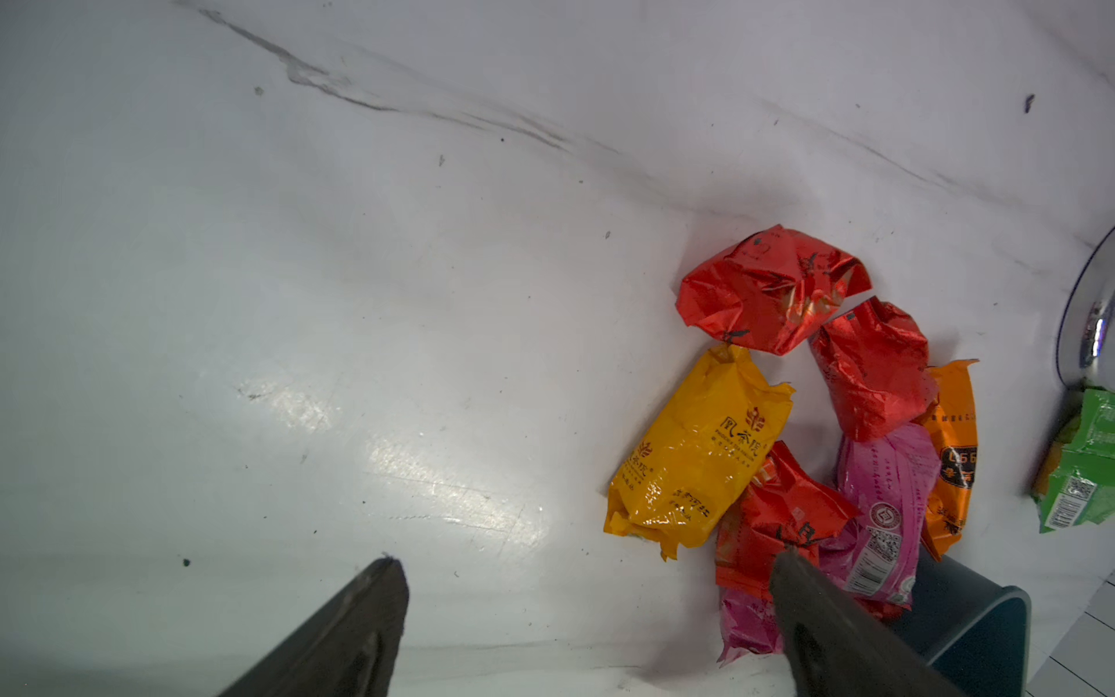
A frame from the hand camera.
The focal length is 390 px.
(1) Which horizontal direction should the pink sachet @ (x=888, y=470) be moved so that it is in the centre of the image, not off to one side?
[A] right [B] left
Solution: [B] left
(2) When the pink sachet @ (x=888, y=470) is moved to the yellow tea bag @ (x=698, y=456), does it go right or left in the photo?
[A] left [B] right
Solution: [A] left
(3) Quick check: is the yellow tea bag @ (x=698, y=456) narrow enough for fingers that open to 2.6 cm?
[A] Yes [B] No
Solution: [B] No
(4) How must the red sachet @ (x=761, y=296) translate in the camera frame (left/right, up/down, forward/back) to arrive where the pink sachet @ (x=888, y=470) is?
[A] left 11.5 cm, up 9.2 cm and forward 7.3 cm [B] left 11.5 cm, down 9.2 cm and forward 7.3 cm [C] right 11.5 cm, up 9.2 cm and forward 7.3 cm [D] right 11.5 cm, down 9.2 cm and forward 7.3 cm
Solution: [D] right 11.5 cm, down 9.2 cm and forward 7.3 cm
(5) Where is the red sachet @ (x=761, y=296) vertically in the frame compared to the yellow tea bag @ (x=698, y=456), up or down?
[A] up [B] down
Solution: [A] up
